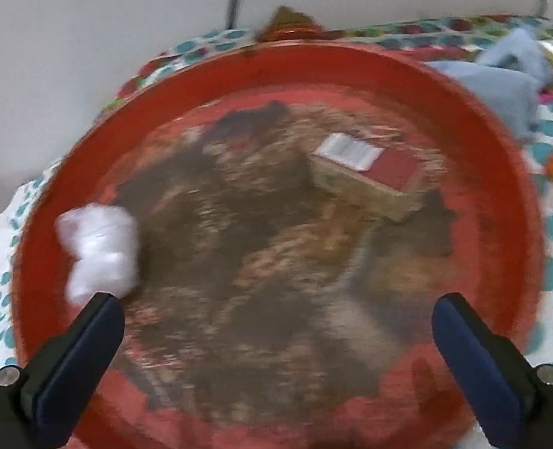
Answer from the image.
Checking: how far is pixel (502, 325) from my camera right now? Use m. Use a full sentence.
Pixel (502, 325) lies at roughly 0.145 m from the camera.
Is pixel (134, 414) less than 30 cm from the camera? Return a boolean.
True
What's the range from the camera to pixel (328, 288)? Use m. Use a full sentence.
In camera coordinates, pixel (328, 288) has a depth of 0.196 m.
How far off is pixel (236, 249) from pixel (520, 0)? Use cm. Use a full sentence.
From pixel (520, 0) to pixel (236, 249) it is 42.7 cm.
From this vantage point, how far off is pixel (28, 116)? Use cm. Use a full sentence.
From the lens, pixel (28, 116) is about 47.3 cm away.
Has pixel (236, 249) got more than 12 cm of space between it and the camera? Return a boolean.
True
